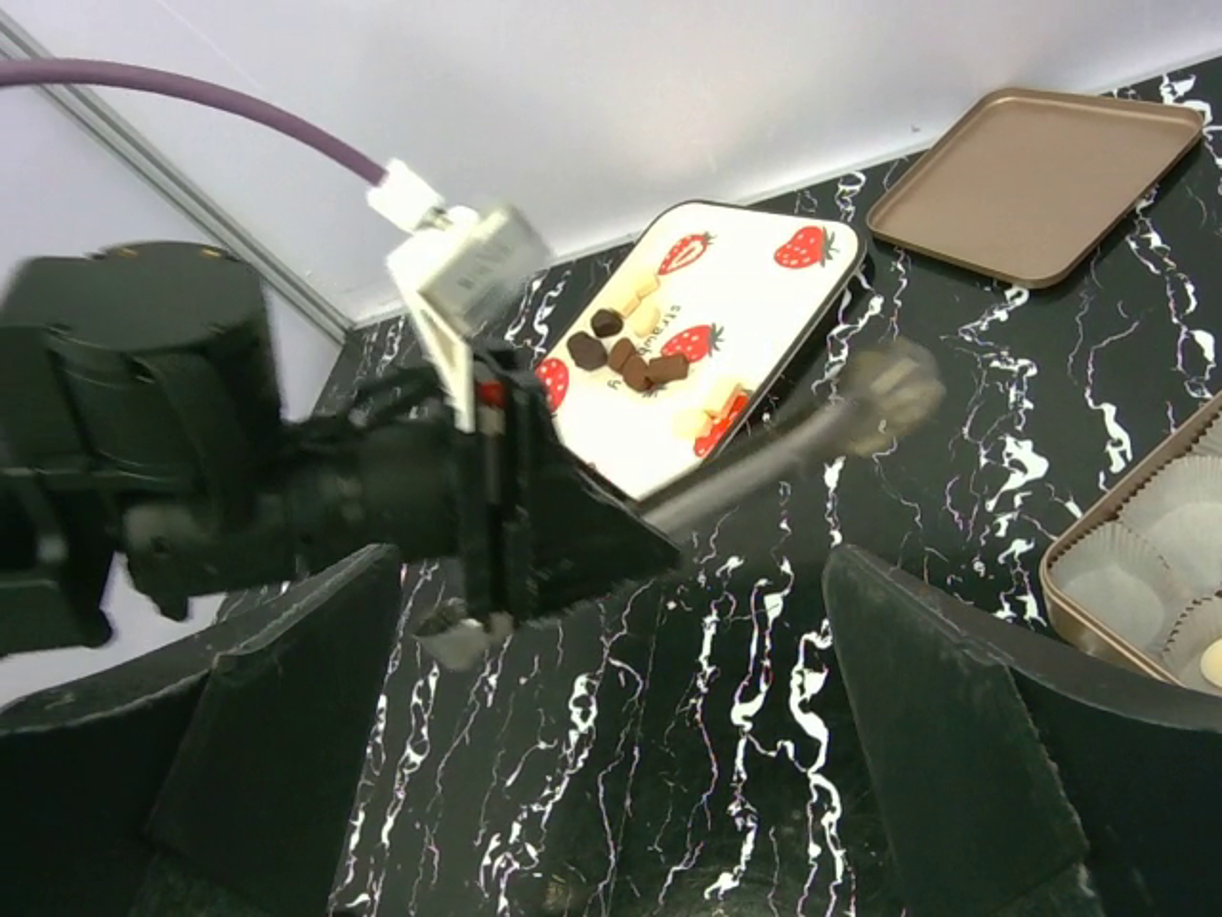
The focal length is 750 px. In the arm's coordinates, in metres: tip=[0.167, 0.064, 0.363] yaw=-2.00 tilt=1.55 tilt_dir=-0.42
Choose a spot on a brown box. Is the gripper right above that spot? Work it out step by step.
Brown box: pixel (1075, 621)
Spot straight below the gripper: (951, 870)
Gap right in the picture ≈ 0.098 m
Gap up in the picture ≈ 0.099 m
Picture right, in the arm's axes = (cos(yaw), sin(yaw)) = (cos(-2.00), sin(-2.00)) = (-0.416, -0.909)
Picture up, in the arm's axes = (-sin(yaw), cos(yaw)) = (0.909, -0.416)
Move = gap right * picture right + gap up * picture up = 0.098 * (-0.416, -0.909) + 0.099 * (0.909, -0.416) = (0.049, -0.130) m
Target = tip + move = (0.167, 0.064) + (0.049, -0.130) = (0.216, -0.066) m
Length of the move = sqrt(0.049^2 + (-0.130)^2) = 0.139 m
Lined up (within 0.02 m)? 0.139 >= 0.02, so no
